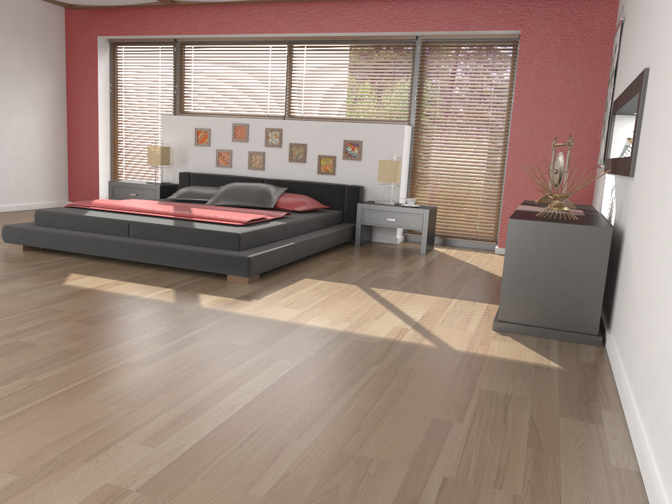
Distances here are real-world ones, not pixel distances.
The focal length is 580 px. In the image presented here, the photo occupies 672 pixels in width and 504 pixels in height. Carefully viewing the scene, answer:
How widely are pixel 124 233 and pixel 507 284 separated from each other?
278 centimetres

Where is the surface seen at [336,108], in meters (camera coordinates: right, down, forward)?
(0.01, -1.55, 6.27)

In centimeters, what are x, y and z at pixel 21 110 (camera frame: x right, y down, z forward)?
(-363, -164, 673)

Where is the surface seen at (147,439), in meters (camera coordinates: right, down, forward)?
(-0.57, 0.57, 1.78)

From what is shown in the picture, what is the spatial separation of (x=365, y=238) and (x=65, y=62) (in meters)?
4.52

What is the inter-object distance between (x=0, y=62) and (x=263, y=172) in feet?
10.3

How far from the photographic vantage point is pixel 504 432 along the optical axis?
196 centimetres

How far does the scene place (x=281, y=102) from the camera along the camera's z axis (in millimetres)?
6500

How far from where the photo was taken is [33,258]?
4.25 metres

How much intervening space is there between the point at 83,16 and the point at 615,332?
692 cm

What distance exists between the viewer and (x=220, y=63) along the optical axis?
6693mm

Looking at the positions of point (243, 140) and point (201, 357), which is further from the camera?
point (243, 140)

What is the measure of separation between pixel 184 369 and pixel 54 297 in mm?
1359

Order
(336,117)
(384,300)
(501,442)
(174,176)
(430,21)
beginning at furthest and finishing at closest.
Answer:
(174,176), (336,117), (430,21), (384,300), (501,442)

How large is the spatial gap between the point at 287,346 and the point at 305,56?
4466mm

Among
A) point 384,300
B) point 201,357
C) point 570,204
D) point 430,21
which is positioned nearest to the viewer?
point 201,357

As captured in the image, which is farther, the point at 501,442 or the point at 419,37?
the point at 419,37

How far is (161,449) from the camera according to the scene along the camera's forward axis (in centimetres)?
172

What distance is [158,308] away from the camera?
10.4 ft

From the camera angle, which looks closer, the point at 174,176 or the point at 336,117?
the point at 336,117

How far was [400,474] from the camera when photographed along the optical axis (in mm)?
1663

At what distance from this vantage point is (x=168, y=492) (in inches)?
59.6

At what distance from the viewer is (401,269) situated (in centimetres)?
466
